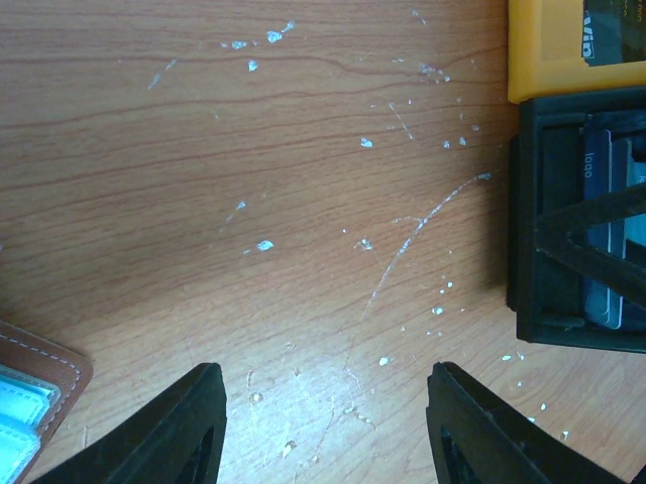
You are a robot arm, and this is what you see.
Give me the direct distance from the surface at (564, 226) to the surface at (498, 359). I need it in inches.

3.9

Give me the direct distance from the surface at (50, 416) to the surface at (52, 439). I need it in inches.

0.4

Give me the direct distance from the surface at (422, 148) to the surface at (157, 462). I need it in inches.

7.0

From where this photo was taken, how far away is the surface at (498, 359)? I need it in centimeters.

22.6

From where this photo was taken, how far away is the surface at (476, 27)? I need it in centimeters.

22.0

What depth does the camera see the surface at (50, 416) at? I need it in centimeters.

11.7

